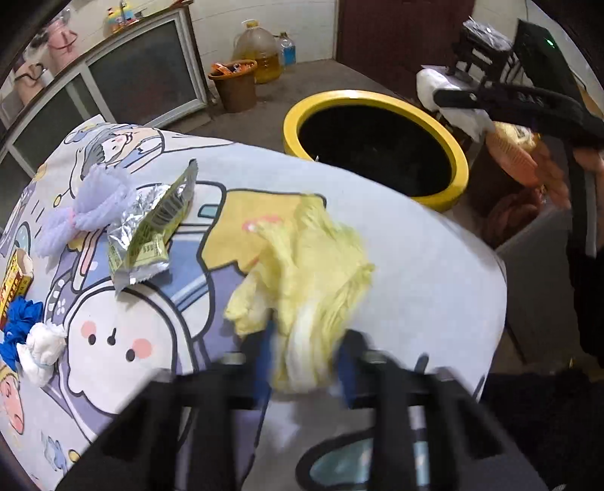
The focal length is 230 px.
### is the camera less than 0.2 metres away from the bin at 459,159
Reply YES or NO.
NO.

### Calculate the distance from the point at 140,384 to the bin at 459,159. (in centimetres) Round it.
44 centimetres.

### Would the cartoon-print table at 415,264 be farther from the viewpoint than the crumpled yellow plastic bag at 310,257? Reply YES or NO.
YES.

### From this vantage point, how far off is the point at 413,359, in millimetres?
113 millimetres.

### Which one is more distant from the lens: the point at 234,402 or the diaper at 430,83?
The diaper at 430,83.

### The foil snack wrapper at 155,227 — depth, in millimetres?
134 millimetres.

